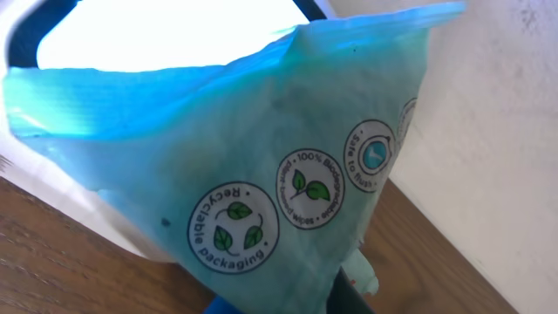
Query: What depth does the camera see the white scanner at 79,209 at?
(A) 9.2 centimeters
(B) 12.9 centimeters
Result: (B)
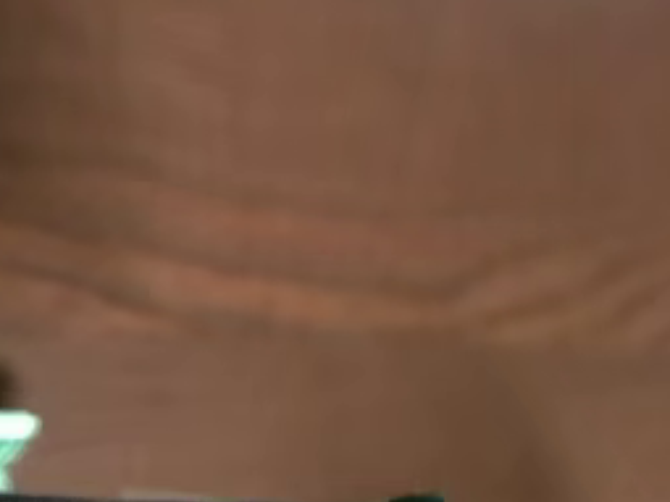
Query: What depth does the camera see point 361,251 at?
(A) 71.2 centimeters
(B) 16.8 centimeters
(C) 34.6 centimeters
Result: (C)
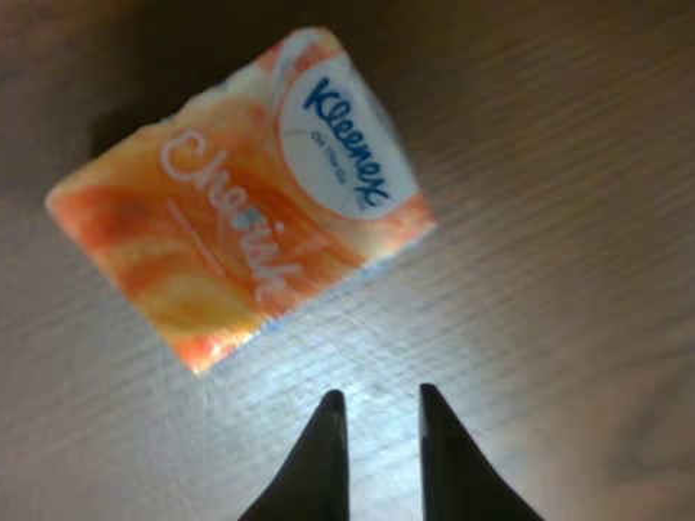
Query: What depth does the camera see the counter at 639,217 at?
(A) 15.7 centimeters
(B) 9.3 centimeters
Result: (A)
